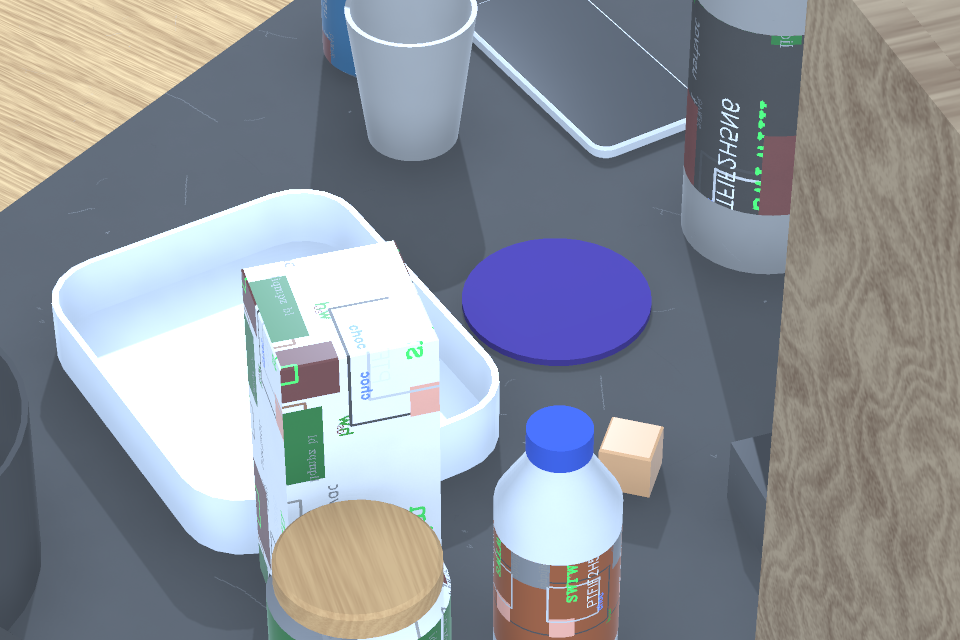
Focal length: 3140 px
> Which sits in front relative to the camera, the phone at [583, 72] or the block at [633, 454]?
The block.
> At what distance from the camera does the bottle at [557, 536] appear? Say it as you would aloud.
One hundred thirty-eight centimetres.
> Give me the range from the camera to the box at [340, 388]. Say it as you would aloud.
One hundred thirty-five centimetres.
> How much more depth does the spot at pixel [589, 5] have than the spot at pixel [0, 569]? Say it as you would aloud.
Forty centimetres.
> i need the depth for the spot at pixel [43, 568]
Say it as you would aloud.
One hundred fifty-one centimetres.
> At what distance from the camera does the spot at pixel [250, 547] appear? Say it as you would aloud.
One hundred fifty-one centimetres.
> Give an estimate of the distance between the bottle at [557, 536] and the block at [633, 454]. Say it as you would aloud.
Sixteen centimetres.
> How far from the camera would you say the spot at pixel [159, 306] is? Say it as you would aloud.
One hundred sixty-five centimetres.
